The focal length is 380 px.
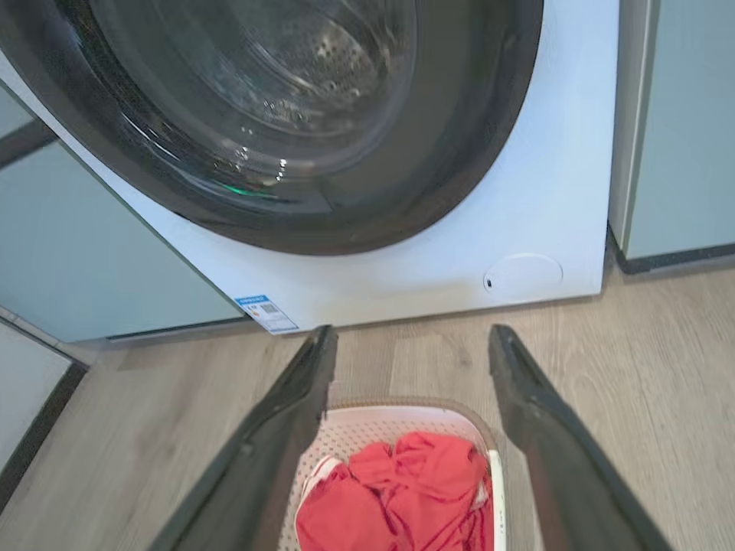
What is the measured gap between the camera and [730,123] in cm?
33.8

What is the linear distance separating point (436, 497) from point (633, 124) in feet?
1.49

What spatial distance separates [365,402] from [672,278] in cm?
50.8

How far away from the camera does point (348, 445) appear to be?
1.679 feet

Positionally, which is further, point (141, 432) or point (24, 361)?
point (24, 361)

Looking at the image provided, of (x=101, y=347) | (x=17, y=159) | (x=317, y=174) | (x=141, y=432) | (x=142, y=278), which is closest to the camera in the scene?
(x=317, y=174)

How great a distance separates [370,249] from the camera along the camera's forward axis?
484 millimetres

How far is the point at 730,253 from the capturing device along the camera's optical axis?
46.7 centimetres

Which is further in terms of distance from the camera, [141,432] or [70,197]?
[141,432]

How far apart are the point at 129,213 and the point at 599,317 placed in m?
0.72

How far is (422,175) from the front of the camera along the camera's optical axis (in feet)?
1.31

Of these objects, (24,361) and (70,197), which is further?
(24,361)

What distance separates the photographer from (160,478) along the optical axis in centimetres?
71.0

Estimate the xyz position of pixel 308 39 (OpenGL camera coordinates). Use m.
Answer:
(-0.055, 0.224, -0.360)

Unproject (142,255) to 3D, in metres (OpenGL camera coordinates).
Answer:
(-0.369, 0.032, -0.658)

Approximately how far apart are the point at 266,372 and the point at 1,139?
522 millimetres

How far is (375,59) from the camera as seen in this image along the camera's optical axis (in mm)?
354

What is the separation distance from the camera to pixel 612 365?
1.639 ft

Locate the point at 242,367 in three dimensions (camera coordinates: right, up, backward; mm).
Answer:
(-255, -189, -803)

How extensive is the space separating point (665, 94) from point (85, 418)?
48.35 inches

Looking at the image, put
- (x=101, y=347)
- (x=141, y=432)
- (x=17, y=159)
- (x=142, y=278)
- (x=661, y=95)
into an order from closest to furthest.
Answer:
(x=661, y=95), (x=17, y=159), (x=142, y=278), (x=141, y=432), (x=101, y=347)

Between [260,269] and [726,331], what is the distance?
686 mm

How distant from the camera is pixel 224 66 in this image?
39.6 centimetres
